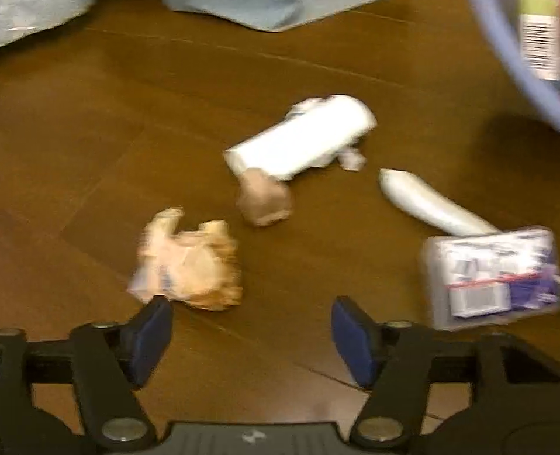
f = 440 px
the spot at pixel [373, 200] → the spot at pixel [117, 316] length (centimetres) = 19.9
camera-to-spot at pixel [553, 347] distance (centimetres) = 23.8
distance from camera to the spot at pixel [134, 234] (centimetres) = 31.2
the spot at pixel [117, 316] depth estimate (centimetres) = 27.2
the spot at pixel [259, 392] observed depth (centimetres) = 24.0
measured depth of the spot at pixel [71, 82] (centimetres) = 44.5
